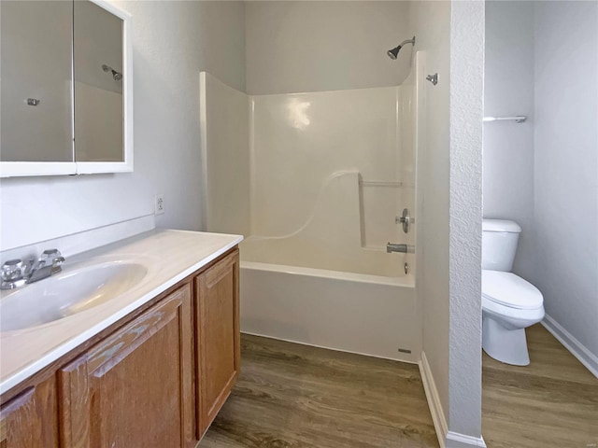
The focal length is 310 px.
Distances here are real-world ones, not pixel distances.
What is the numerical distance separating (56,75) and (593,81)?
259 cm

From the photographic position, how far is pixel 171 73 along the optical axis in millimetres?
1734

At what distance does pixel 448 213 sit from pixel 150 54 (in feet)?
5.26

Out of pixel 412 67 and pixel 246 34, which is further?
pixel 246 34

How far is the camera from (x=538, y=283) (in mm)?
2342

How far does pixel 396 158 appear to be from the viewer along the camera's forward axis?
2549 mm

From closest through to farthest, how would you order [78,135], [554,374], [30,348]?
[30,348]
[78,135]
[554,374]

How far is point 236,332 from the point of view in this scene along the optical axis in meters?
1.42

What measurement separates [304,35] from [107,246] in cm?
239

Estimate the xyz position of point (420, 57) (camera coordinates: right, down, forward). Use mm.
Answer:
(694, -956, 1776)

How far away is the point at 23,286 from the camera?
87cm

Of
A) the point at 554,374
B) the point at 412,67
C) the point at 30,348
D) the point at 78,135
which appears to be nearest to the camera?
the point at 30,348

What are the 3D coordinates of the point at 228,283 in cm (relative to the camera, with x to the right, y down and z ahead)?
(-30, 25, 131)

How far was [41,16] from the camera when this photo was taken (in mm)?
1032

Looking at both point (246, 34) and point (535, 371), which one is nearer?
point (535, 371)

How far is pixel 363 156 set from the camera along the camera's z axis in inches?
103

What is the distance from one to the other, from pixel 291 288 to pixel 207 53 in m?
1.72

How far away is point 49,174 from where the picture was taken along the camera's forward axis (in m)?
1.03

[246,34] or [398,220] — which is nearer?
[398,220]

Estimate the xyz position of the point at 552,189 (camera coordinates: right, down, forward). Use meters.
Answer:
(1.72, -0.23, 2.11)

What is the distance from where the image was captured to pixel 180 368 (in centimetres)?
99

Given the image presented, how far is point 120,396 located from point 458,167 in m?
1.29

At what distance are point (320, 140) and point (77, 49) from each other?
1859mm
